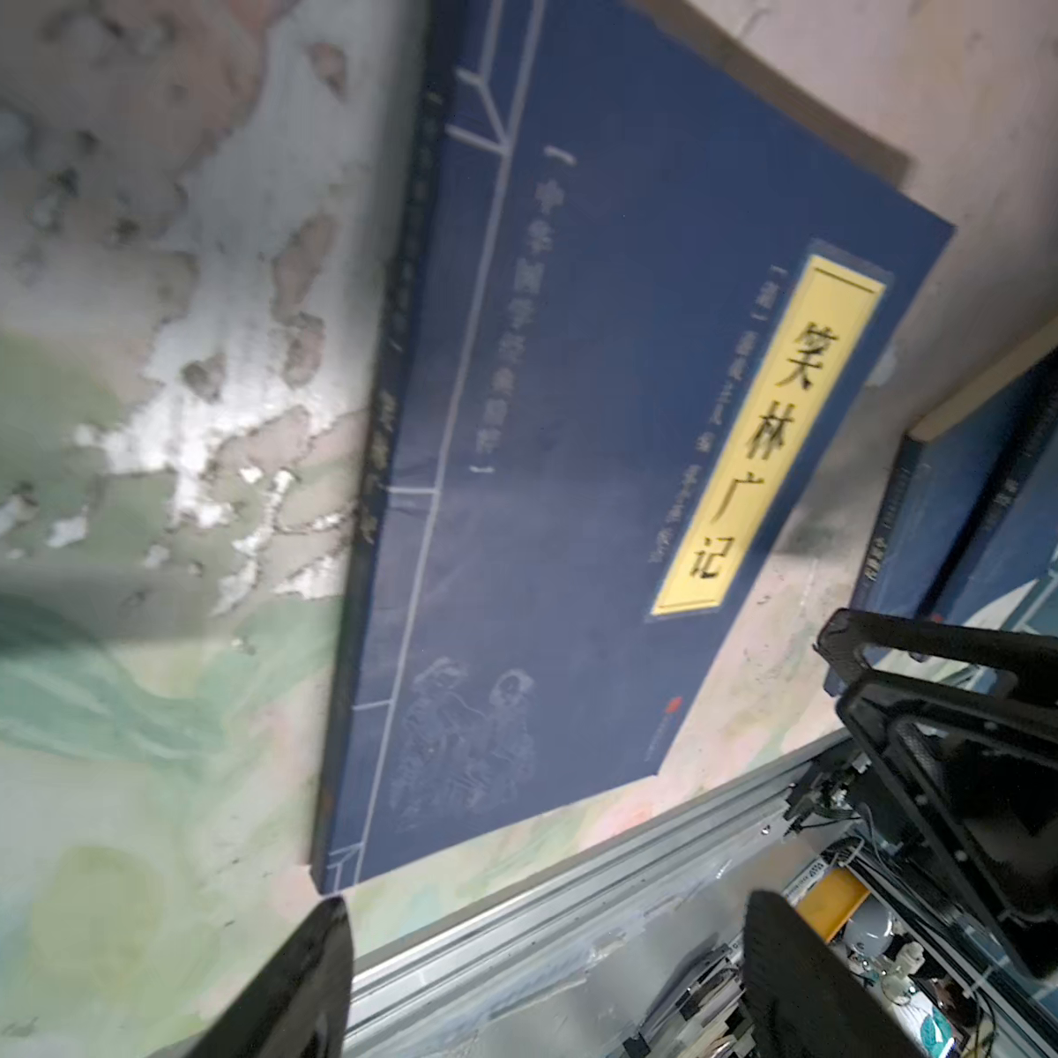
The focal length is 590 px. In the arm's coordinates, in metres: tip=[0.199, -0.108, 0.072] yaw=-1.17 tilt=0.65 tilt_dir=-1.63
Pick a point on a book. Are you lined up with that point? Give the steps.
Book: pixel (659, 273)
Spot straight below the gripper: (394, 677)
Gap right in the image ≈ 0.061 m
Gap up in the image ≈ 0.067 m
Image right, in the arm's axes = (cos(yaw), sin(yaw)) = (cos(-1.17), sin(-1.17)) = (0.390, -0.921)
Image up, in the arm's axes = (-sin(yaw), cos(yaw)) = (0.921, 0.390)
Move = gap right × image right + gap up × image up = 0.061 × (0.390, -0.921) + 0.067 × (0.921, 0.390) = (0.085, -0.030) m
Goal = tip + move = (0.199, -0.108) + (0.085, -0.030) = (0.284, -0.138) m
Length of the move = √(0.085² + (-0.030)²) = 0.090 m
Lined up (within 0.02 m)? 0.090 ≥ 0.02, so no
